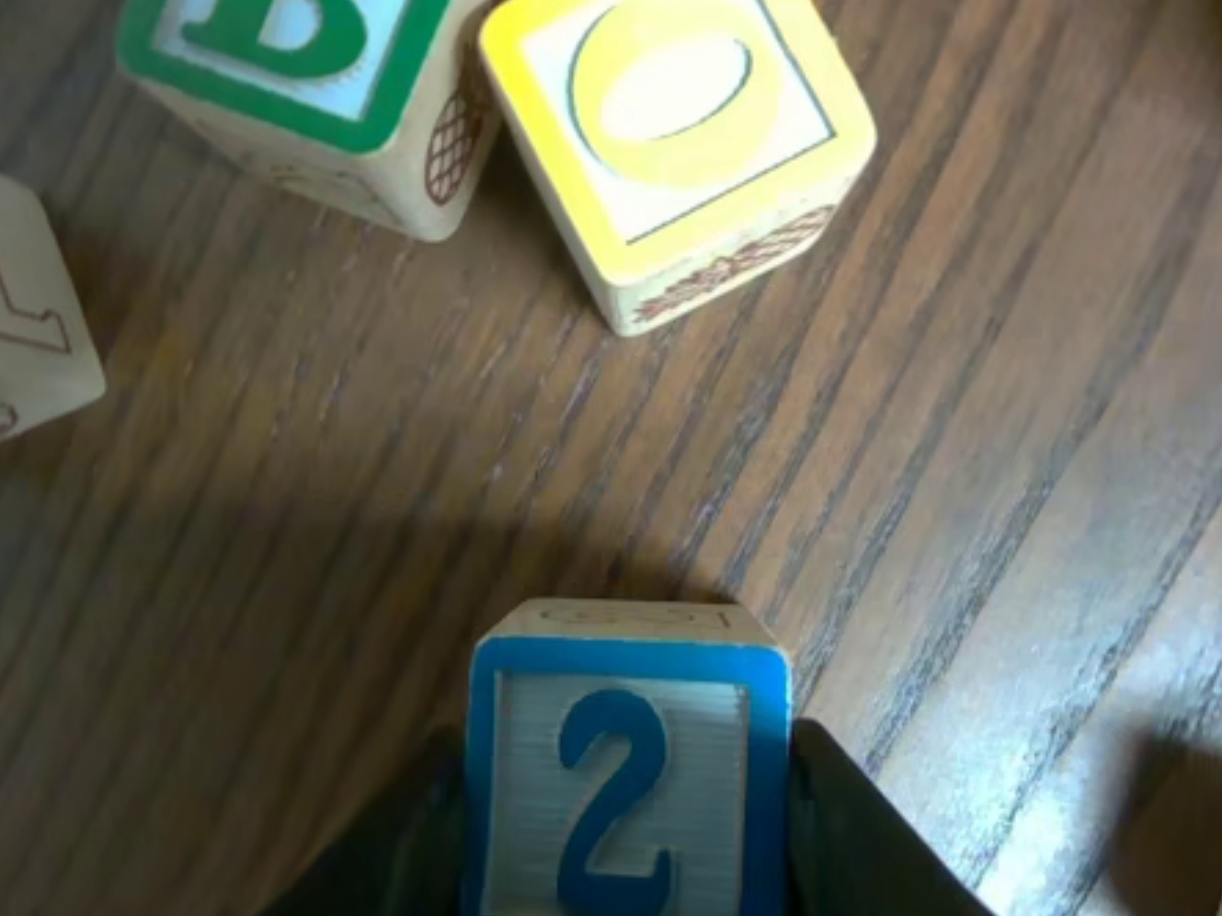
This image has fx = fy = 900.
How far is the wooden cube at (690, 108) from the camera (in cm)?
8.3
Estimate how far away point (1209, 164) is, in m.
0.111
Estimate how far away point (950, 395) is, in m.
0.111
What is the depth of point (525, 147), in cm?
8.7
